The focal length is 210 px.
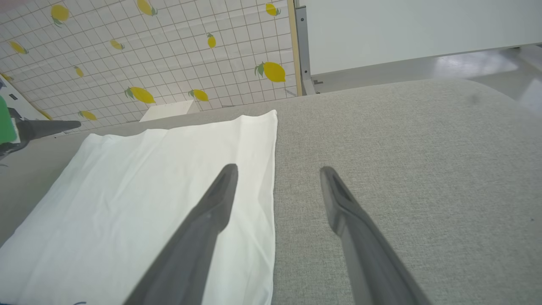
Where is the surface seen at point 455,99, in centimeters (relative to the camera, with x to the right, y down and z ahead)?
(27.2, -7.8, 29.7)

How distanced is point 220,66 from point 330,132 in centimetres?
64.0

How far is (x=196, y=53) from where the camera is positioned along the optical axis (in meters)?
0.749

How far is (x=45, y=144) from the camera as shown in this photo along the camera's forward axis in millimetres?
427

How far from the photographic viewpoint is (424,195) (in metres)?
0.197

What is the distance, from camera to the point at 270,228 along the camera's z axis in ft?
0.643

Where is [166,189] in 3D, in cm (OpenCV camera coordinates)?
(-12.7, 4.6, 25.1)

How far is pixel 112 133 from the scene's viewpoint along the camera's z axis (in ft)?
1.298

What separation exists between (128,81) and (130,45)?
6.30 inches

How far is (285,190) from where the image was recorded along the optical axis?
8.85 inches

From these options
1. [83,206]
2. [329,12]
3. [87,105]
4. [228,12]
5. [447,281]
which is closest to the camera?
[447,281]

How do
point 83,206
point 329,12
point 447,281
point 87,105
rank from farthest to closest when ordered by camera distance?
1. point 87,105
2. point 329,12
3. point 83,206
4. point 447,281

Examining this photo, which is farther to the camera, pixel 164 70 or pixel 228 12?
pixel 164 70

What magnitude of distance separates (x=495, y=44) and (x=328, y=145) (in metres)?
1.151

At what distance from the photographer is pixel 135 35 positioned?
2.322 feet

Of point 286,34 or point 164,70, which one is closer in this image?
point 286,34

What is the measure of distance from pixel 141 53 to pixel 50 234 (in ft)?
2.373

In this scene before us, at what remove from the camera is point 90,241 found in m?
0.218

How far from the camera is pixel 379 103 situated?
317 mm

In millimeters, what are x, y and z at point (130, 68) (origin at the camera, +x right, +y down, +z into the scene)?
(-543, -324, 792)

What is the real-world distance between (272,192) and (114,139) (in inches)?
12.02

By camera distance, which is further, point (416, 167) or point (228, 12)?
point (228, 12)

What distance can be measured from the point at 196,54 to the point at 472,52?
3.859 ft
